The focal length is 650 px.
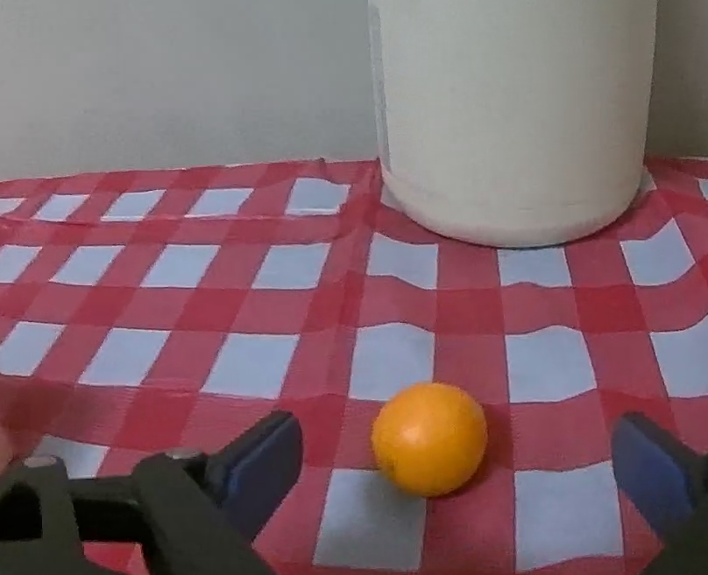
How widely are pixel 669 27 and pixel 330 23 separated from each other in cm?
20.2

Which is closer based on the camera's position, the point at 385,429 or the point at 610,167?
the point at 385,429

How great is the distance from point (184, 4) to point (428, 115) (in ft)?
0.694

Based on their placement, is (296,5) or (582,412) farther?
(296,5)

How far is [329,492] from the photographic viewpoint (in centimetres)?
19.1

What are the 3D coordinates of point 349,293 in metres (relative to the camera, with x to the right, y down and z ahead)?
(-0.002, 0.002, 0.268)

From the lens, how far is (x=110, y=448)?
0.215m

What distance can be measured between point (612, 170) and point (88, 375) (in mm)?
237

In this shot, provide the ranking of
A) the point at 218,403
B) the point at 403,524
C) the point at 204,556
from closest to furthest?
the point at 204,556, the point at 403,524, the point at 218,403

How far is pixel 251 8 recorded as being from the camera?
1.219ft

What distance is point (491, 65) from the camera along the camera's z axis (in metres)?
0.235

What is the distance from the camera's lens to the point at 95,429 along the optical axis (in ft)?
0.729

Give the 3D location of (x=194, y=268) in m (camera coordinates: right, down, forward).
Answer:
(-0.075, -0.009, 0.300)

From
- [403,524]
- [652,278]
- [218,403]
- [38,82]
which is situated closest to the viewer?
[403,524]

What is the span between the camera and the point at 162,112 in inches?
16.62

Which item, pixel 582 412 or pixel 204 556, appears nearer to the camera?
pixel 204 556

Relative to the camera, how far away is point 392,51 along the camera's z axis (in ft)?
0.851

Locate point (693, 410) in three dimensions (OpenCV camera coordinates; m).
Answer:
(0.110, 0.042, 0.192)

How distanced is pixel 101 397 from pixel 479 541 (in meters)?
0.150

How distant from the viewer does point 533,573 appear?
157 mm

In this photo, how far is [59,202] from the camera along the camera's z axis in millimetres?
379

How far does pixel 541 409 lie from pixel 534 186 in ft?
0.330

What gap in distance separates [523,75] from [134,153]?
12.03 inches
